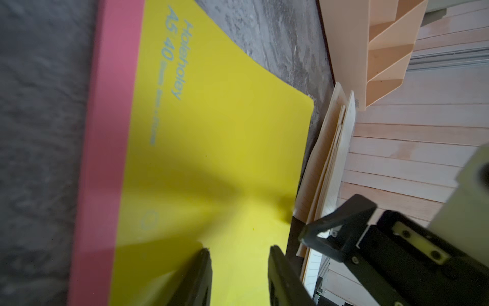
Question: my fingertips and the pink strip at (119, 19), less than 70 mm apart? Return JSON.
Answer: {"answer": false}

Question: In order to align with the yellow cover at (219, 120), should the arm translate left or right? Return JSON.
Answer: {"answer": "left"}

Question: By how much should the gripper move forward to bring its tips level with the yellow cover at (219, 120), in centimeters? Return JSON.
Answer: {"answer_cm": 3.1}

